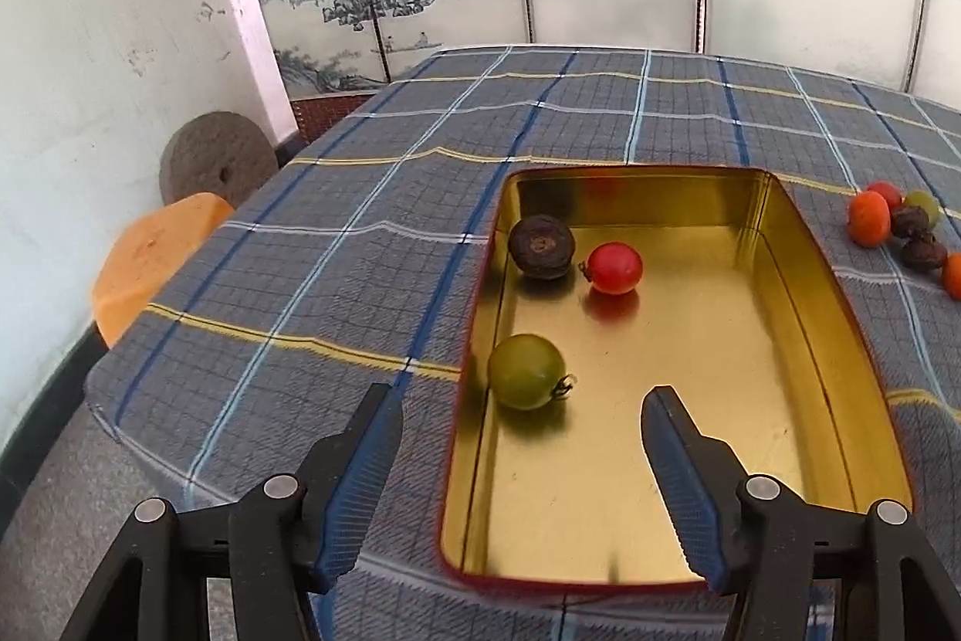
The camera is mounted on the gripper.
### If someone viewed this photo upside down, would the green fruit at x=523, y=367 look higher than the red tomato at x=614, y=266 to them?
yes

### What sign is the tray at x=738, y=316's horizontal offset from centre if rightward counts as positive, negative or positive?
positive

